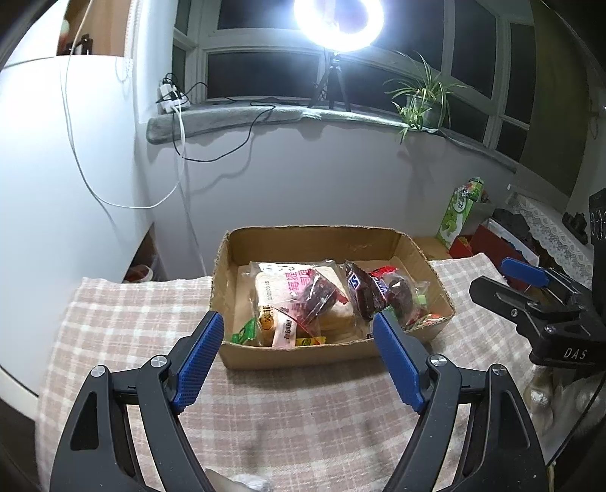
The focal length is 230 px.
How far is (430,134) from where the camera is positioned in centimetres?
61.8

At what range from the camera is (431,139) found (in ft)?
2.07

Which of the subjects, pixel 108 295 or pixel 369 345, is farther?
pixel 108 295

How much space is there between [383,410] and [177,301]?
0.28 m

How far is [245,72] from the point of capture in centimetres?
100.8

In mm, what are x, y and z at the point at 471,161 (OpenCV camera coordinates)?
(699, -368, 699)

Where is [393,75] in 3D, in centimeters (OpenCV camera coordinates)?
(60.4, -112.4, 108.0)

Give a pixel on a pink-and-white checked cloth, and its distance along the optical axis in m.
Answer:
[125, 333], 0.222 m

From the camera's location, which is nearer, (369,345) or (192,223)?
(369,345)

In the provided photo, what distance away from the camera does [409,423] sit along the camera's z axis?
0.17m

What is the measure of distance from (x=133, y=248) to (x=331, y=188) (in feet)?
1.99

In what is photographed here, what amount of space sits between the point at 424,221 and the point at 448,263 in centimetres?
54.8

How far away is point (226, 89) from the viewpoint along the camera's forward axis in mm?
1051

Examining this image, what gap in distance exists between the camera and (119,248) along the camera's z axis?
0.44 meters

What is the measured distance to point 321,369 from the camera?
0.22 metres

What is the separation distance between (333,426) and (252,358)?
0.10 meters

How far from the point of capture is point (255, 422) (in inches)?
6.86

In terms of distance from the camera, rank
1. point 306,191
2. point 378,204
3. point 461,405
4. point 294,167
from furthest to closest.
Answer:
1. point 378,204
2. point 306,191
3. point 294,167
4. point 461,405
